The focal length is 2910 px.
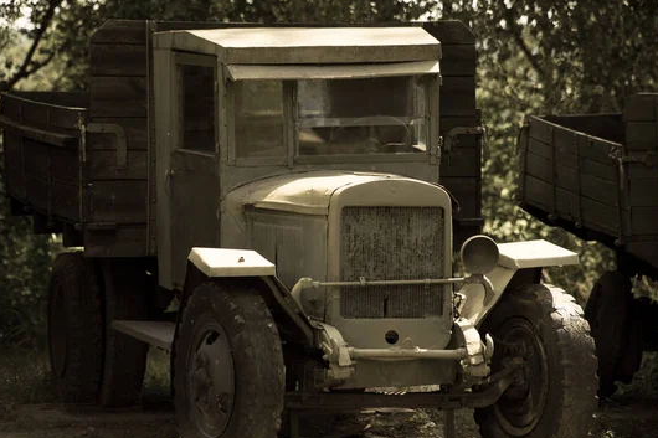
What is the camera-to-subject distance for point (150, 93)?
16.7 meters

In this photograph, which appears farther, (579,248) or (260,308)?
(579,248)

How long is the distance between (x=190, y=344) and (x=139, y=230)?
3.18 meters

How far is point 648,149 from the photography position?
17286 millimetres

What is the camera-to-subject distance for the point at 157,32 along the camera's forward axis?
16.5 m

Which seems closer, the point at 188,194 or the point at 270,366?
the point at 270,366

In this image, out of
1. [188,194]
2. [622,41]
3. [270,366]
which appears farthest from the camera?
[622,41]

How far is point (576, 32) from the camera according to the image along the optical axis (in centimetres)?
2459

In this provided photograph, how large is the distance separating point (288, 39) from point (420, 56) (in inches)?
27.1

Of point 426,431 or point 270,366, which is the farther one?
point 426,431

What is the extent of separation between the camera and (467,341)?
13.4m

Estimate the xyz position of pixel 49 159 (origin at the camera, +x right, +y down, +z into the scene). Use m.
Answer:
(-1.76, -0.38, 18.29)

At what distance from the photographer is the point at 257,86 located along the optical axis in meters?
14.7

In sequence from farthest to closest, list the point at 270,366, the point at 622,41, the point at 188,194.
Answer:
the point at 622,41, the point at 188,194, the point at 270,366

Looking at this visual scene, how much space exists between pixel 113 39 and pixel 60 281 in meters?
2.78

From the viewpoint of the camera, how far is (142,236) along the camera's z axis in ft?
55.4

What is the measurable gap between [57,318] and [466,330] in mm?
6275

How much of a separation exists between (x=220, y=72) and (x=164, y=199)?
6.57 ft

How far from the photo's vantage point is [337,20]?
25586 mm

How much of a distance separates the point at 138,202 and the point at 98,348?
5.58 ft

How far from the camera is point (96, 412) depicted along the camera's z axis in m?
17.7

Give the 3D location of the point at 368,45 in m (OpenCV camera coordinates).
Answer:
(0.20, -0.89, 14.85)

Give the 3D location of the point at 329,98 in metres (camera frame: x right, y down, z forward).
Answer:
(0.00, -0.61, 14.76)
